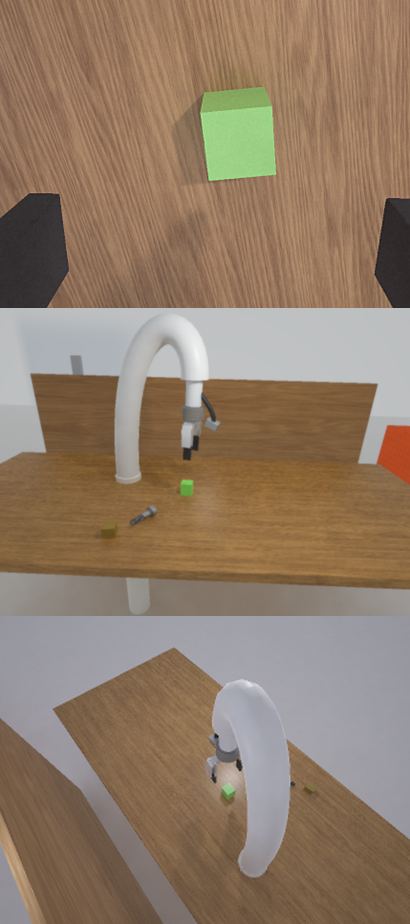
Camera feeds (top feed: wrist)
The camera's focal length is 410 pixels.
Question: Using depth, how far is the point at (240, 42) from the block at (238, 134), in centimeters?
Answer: Approximately 5.6 cm.

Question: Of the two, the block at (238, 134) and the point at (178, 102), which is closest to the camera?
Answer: The nearer one is the block at (238, 134).

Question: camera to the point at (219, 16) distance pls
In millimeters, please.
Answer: It's 212 mm away.

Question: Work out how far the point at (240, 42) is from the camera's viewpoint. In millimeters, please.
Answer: Approximately 217 mm.

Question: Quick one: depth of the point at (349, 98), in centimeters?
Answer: Somewhere near 22.6 cm.

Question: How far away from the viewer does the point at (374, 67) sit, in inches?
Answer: Maybe 8.6 in.

